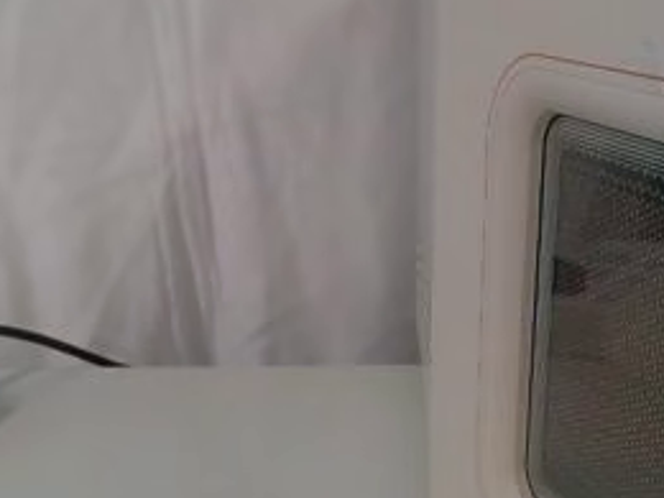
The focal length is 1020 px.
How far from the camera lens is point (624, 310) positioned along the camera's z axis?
0.27 metres

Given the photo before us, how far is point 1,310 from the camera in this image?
69.8 cm

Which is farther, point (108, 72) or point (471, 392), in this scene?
point (108, 72)

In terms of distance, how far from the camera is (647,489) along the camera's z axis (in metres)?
0.26

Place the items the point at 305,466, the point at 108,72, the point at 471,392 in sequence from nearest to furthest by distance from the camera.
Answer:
1. the point at 471,392
2. the point at 305,466
3. the point at 108,72

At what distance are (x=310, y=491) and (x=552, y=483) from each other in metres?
0.18

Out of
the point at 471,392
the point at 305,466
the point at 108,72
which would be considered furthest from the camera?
the point at 108,72

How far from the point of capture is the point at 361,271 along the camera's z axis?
0.68m

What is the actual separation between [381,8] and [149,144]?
0.17 m

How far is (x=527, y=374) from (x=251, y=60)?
0.38 meters

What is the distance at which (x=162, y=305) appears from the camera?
691mm

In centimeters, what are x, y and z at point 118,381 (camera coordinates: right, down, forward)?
(-12.3, 7.9, 61.3)

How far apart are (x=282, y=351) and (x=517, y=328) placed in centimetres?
38.8

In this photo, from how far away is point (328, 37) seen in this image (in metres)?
0.65

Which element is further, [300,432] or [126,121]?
[126,121]

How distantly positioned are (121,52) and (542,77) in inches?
16.58

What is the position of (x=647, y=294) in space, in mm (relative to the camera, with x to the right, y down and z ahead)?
(83, 12, 259)

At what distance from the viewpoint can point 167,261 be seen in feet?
2.25

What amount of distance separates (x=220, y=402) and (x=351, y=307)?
13.8 centimetres

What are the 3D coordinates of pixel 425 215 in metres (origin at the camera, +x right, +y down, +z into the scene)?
(0.062, -0.021, 0.668)

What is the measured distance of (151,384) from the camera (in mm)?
608

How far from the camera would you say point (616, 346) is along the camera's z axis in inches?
10.76
